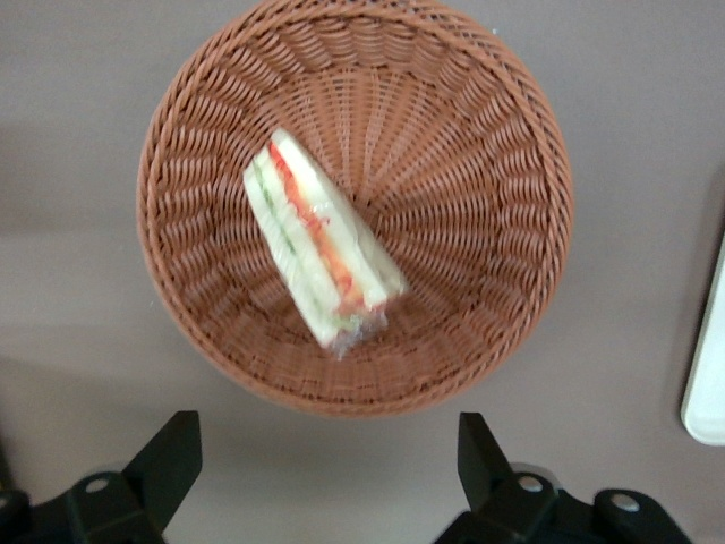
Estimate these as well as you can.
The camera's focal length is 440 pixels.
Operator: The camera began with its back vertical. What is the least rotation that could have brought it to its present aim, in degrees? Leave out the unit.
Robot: 72
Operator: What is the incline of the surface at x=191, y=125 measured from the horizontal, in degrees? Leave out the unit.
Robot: 61
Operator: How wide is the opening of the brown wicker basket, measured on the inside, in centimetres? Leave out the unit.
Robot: 27
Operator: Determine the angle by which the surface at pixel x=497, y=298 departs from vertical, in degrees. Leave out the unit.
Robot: 29
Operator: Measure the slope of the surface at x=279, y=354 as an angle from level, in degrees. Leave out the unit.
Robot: 56
